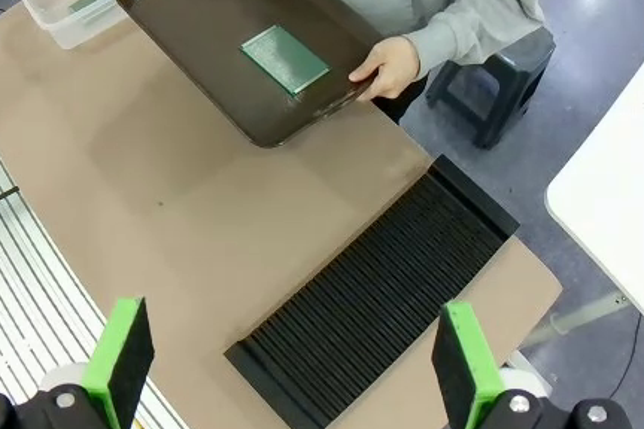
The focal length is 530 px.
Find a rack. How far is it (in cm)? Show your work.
Position in the image: (374, 301)
Edge pixels: (337, 256), (415, 338)
Size in the image = sqrt((415 - 337)**2 + (338 - 256)**2) = 113 px
True size ~ 17.5 cm
Distance from the camera = focal length * true size / size in the image = 530 * 17.5 / 113 = 82.1 cm
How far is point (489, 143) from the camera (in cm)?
189.0
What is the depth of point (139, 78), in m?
0.989
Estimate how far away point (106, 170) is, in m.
0.903
